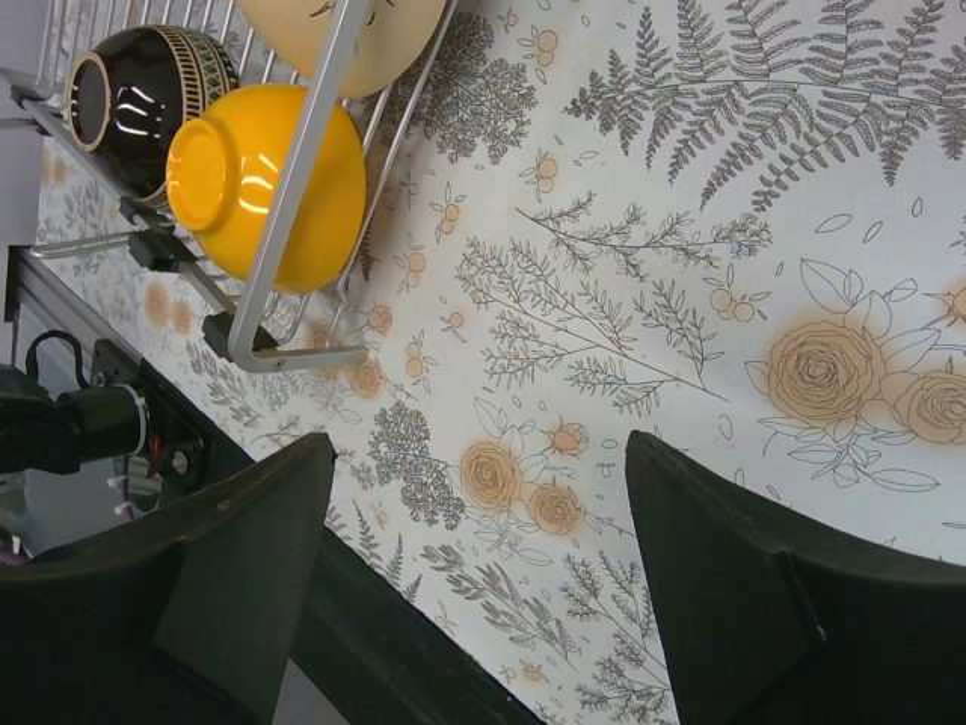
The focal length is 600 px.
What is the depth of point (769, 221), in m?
0.237
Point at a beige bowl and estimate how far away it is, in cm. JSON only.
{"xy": [293, 26], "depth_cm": 24.8}
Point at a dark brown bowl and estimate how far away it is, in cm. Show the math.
Pixel: (148, 79)
Edge pixels: (101, 169), (183, 28)
Span in pixels = √((183 − 101)² + (169 − 28)²) = 163 px
True span ≈ 9.4 cm
Depth = focal length × true span ÷ span in pixels = 600 × 9.4 ÷ 163 = 34.6 cm
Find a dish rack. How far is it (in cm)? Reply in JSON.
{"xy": [246, 308], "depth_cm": 28.0}
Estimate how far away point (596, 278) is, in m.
0.281
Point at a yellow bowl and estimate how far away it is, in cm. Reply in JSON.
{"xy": [227, 159], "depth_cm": 26.6}
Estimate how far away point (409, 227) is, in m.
0.342
